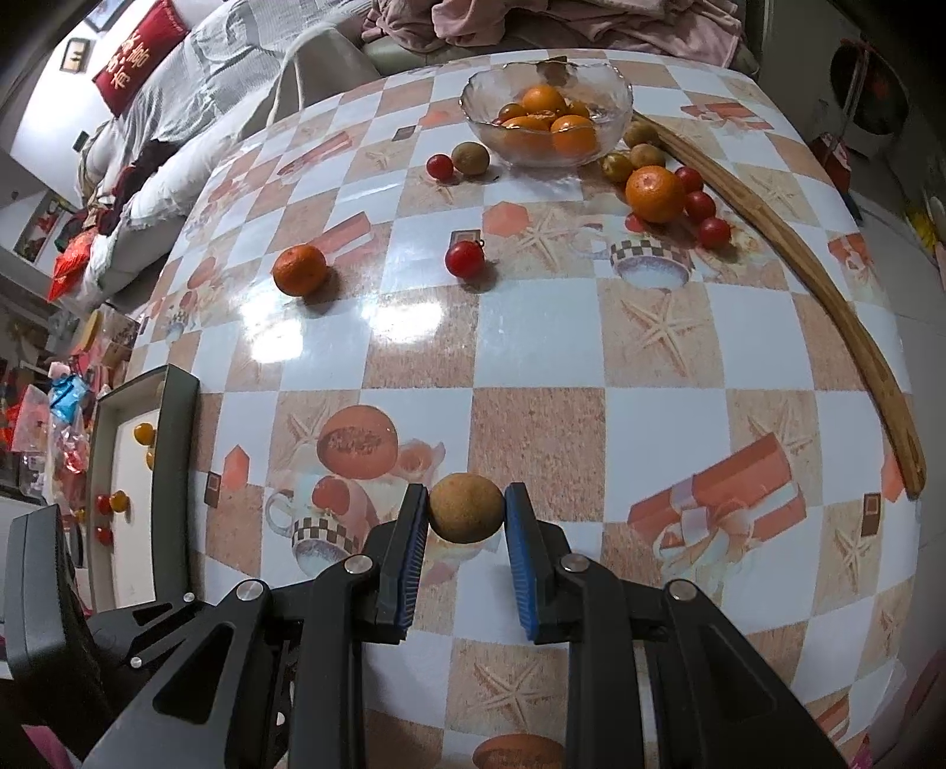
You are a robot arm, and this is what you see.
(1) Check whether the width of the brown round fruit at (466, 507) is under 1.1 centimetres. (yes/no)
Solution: No.
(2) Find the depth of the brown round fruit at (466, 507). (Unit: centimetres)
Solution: 10.7
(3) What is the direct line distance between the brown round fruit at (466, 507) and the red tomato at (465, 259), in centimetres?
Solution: 13.8
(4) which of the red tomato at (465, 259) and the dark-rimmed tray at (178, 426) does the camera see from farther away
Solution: dark-rimmed tray
